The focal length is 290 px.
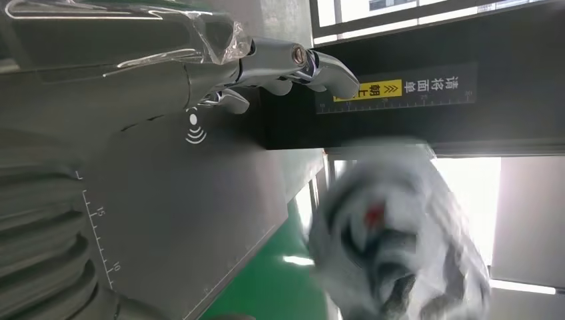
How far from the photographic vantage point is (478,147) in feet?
1.32
